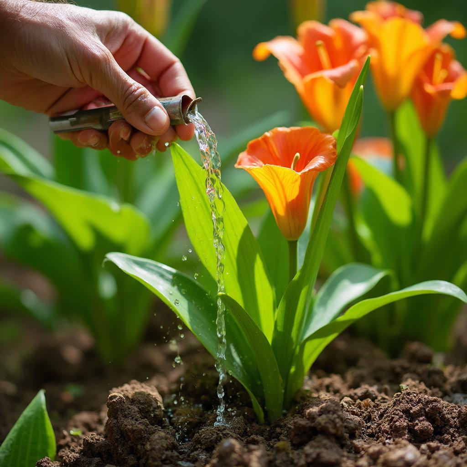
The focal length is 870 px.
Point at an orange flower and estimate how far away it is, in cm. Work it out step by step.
Location: (288, 171)
Endpoints: (284, 236), (292, 127)
Size in the image = sqrt((292 - 284)^2 + (236 - 127)^2) = 109 px
Physical size: about 7.4 cm
Depth = focal length * physical size / size in the image = 870 * 7.4 / 109 = 59.1 cm
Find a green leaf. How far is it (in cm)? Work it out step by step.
Location: (316, 242)
Endpoints: (284, 377), (368, 60)
Size in the image = sqrt((368 - 284)^2 + (377 - 60)^2) = 328 px
Physical size: about 22.7 cm
Depth = focal length * physical size / size in the image = 870 * 22.7 / 328 = 60.2 cm
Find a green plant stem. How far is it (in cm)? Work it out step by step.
Location: (425, 181)
Endpoints: (421, 236), (428, 136)
Size in the image = sqrt((428 - 421)^2 + (236 - 136)^2) = 100 px
Physical size: about 8.7 cm
Depth = focal length * physical size / size in the image = 870 * 8.7 / 100 = 75.7 cm
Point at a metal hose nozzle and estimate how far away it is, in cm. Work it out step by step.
Location: (113, 114)
Endpoints: (49, 123), (200, 101)
Size in the image = sqrt((200 - 49)^2 + (123 - 101)^2) = 153 px
Physical size: about 11.3 cm
Depth = focal length * physical size / size in the image = 870 * 11.3 / 153 = 64.3 cm
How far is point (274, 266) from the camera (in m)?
0.672
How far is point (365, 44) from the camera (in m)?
0.705
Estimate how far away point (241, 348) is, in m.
0.634
